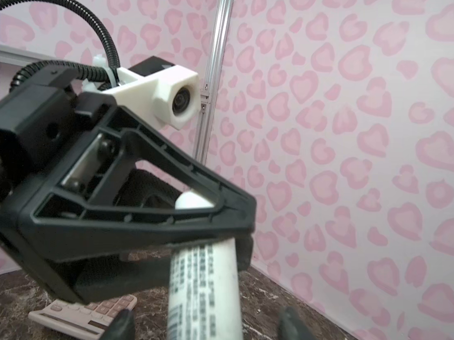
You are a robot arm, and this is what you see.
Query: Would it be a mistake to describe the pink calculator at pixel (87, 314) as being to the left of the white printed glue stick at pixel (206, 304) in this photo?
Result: no
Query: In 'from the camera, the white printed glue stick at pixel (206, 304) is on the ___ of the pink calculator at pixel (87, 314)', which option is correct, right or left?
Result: right
